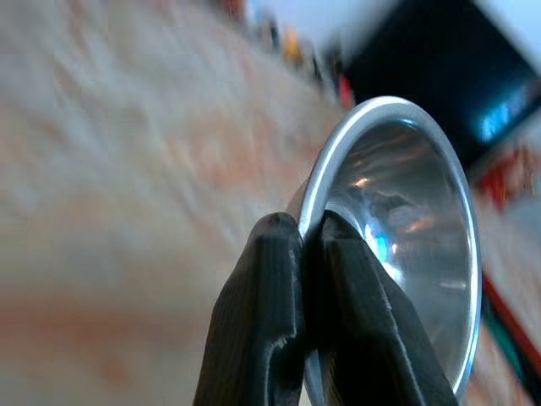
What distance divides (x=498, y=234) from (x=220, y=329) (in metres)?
0.958

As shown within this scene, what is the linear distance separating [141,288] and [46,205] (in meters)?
0.071

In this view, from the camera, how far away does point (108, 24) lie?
0.401 metres

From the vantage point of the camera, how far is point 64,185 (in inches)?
8.27

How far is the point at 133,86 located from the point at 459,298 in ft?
1.069

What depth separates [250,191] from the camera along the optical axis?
0.330m

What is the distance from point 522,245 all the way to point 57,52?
1.123 metres

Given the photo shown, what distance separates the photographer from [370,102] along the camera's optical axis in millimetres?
111

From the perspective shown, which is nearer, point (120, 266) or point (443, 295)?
point (443, 295)

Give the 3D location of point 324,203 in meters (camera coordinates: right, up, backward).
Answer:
(0.014, 0.000, -0.092)

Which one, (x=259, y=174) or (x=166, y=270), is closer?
(x=166, y=270)

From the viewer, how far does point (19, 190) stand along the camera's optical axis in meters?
0.190

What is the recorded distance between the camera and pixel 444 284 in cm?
16.2

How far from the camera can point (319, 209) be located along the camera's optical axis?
0.296 feet

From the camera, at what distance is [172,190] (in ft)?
0.869

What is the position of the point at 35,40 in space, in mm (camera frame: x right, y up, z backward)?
(-205, 140, -295)

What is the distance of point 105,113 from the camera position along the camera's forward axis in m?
0.281

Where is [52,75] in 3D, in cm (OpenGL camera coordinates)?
(-17.8, 10.2, -27.6)

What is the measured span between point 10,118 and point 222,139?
0.187 metres

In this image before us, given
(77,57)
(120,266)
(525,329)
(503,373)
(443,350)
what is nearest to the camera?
(443,350)

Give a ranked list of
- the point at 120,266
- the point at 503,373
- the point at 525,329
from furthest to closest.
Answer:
the point at 525,329
the point at 503,373
the point at 120,266

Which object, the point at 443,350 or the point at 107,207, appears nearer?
the point at 443,350

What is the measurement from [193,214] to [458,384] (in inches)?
7.60
